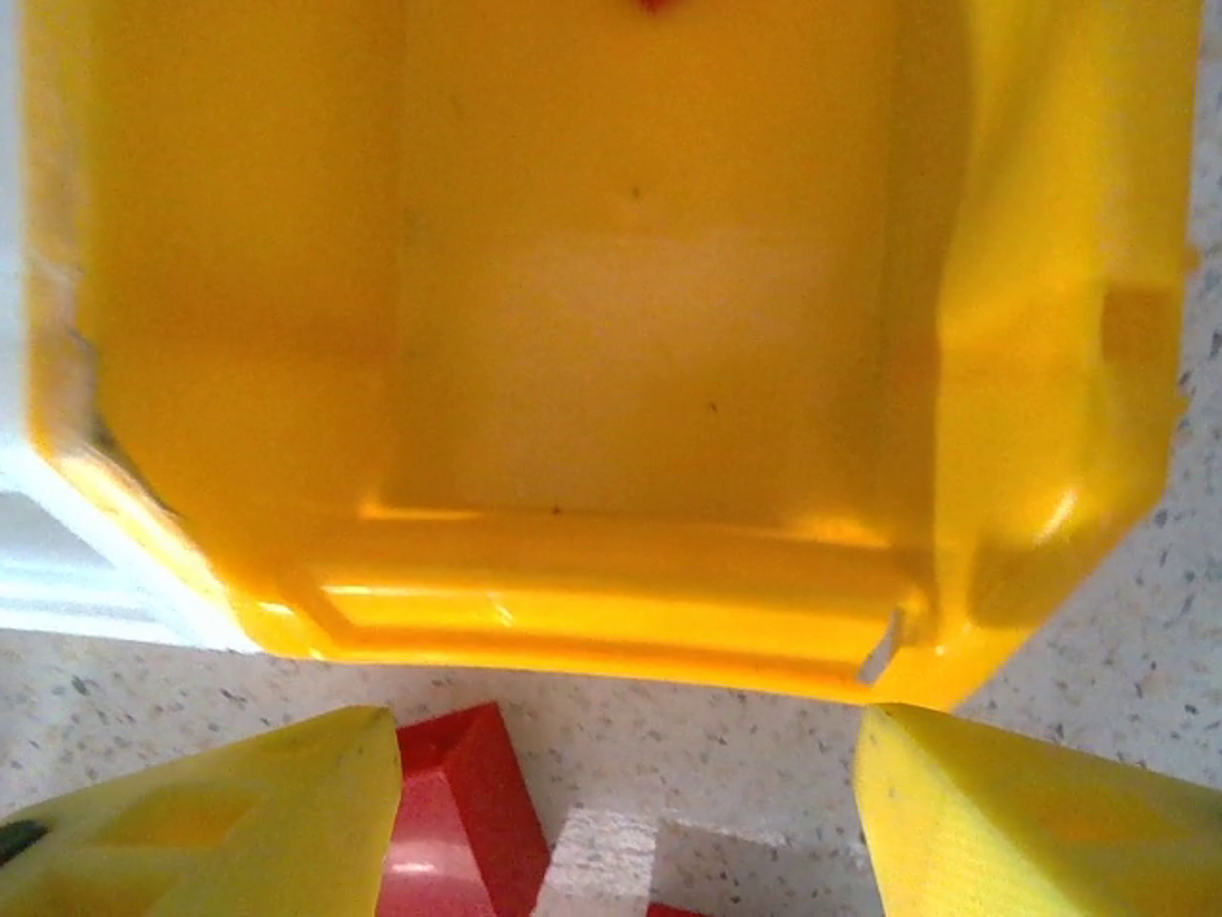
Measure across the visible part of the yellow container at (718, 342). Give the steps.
True size ≈ 11.9 cm
Edge pixels: (35, 353), (1177, 353)
Size in pixels = 1177 - 35 = 1142 px
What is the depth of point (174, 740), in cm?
17.5
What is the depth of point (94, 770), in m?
0.18
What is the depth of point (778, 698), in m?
0.15
